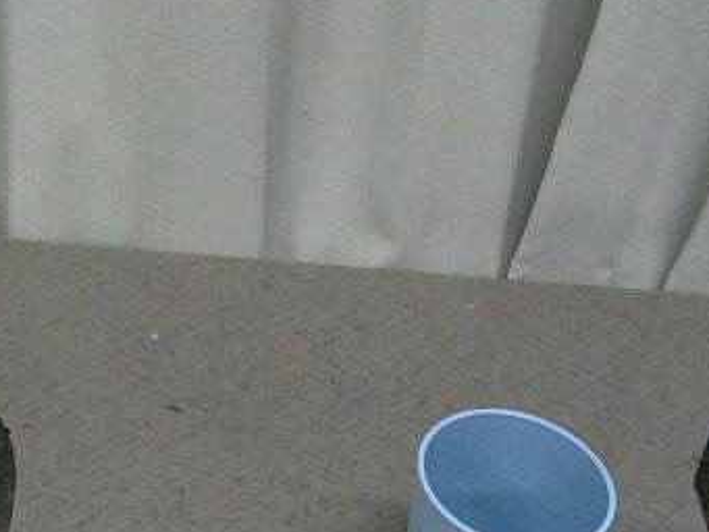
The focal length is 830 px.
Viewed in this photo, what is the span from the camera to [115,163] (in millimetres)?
609

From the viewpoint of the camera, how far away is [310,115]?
1.969ft

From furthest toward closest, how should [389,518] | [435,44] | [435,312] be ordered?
[435,312]
[435,44]
[389,518]

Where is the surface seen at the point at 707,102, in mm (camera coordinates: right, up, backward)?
(246, 114, -609)

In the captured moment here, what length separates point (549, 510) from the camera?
1.219 ft

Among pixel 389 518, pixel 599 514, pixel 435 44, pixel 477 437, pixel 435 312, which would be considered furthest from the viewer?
pixel 435 312

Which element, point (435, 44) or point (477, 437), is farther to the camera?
point (435, 44)

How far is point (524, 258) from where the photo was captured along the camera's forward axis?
25.84 inches

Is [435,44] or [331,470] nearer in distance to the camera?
[331,470]

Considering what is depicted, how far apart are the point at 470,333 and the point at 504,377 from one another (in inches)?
1.90

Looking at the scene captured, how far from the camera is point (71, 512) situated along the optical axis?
0.41 metres

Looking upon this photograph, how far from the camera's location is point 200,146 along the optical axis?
0.60m

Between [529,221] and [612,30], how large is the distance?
0.15 metres

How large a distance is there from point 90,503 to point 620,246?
44.0cm

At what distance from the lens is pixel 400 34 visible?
0.57 metres

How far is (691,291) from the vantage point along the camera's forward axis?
67.7 centimetres

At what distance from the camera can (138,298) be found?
22.99 inches

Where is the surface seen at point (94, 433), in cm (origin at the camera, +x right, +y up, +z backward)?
(-15.0, -9.7, -46.5)

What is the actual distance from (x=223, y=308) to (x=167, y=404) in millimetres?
109

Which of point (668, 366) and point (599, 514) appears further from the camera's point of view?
point (668, 366)

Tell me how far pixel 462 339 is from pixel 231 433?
189mm

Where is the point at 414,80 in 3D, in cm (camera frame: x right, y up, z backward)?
(4.0, 12.8, -58.4)

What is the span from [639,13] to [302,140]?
23.6 centimetres
